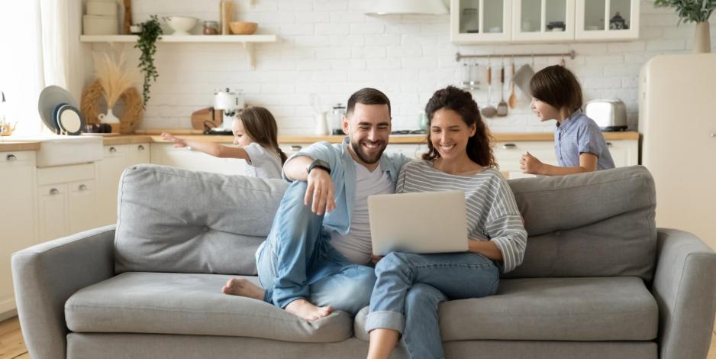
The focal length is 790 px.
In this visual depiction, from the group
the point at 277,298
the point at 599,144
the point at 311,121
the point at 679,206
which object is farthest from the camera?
the point at 311,121

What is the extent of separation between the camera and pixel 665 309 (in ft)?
7.93

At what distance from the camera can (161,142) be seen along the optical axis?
18.4 ft

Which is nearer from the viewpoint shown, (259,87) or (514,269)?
(514,269)

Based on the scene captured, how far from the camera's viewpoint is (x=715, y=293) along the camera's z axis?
2328 millimetres

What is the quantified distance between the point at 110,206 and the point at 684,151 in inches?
144

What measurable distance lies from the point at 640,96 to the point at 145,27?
3.57 metres

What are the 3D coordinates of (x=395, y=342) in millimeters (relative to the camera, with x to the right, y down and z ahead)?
(107, 472, 2303)

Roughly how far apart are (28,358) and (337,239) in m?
1.44

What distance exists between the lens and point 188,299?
250 cm

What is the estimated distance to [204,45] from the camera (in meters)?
6.04

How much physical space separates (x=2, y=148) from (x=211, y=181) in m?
1.41

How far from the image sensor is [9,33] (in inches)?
199

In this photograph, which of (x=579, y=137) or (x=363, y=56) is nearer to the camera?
(x=579, y=137)

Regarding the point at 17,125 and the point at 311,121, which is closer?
the point at 17,125

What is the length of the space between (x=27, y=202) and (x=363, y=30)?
9.28ft

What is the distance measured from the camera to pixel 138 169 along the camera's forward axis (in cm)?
301

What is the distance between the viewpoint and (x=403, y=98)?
233 inches

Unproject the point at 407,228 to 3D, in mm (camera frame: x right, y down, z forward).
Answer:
(152, 147, 2412)

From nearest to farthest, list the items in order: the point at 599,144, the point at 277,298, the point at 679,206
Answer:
the point at 277,298, the point at 599,144, the point at 679,206

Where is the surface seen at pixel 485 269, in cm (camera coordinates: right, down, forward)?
(40, 28, 250)

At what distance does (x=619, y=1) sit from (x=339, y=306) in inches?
149

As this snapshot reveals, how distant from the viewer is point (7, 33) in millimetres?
5047
